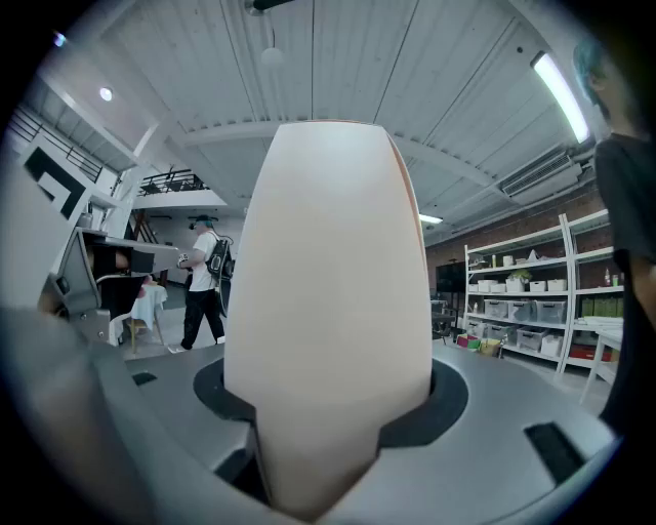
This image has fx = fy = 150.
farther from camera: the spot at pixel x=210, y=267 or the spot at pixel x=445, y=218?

the spot at pixel x=445, y=218

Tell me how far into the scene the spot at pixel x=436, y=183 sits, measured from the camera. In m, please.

about 2.30 metres

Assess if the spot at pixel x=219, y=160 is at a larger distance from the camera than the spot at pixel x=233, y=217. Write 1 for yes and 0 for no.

0

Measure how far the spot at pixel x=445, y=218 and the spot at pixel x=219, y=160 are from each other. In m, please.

about 5.21 metres

